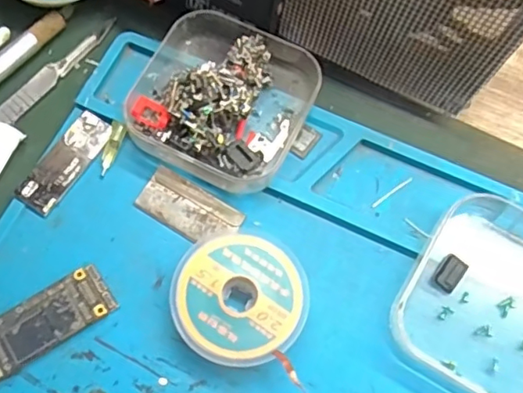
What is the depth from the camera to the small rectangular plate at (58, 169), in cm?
21.4
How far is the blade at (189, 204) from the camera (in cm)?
20.9
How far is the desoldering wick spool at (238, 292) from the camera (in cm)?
19.2
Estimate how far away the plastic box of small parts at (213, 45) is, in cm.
21.4
